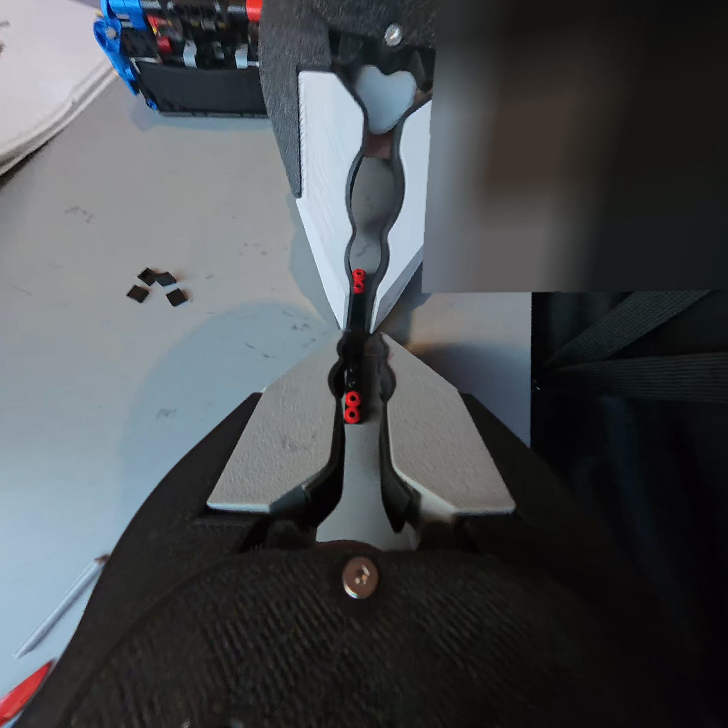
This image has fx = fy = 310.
The grey table at (x=118, y=354) or the point at (x=544, y=502), farther from camera?
Answer:
the grey table at (x=118, y=354)
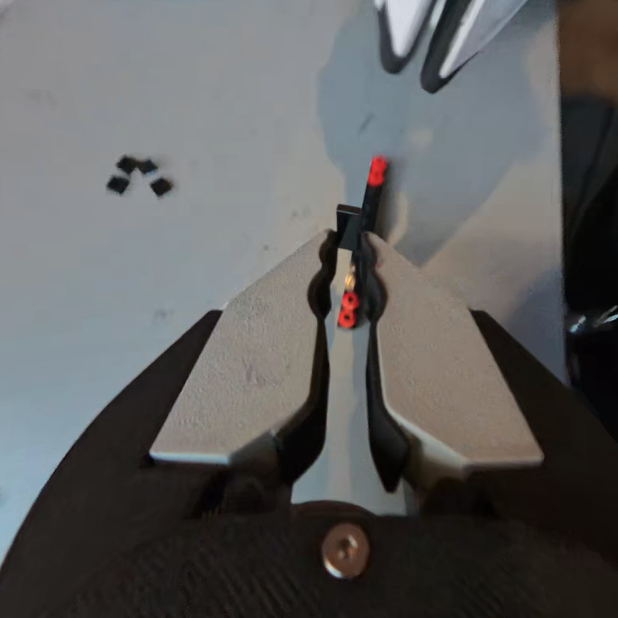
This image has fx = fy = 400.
The red connector at (x=378, y=170) or the grey table at (x=133, y=87), farther from camera?
Answer:
the grey table
